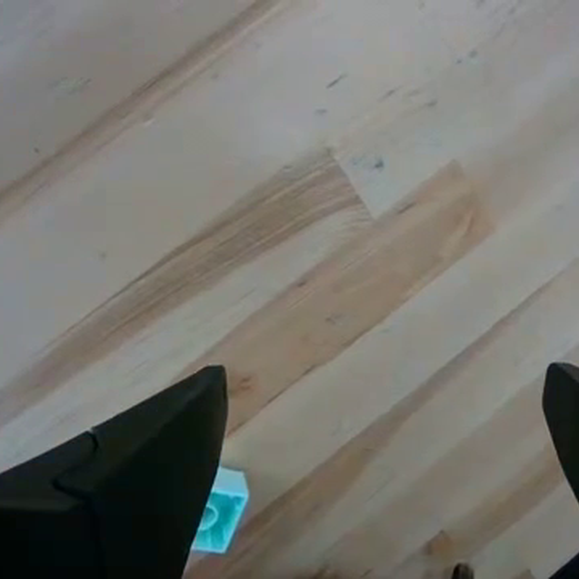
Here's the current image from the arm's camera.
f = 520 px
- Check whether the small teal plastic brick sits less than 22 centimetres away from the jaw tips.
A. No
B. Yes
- B
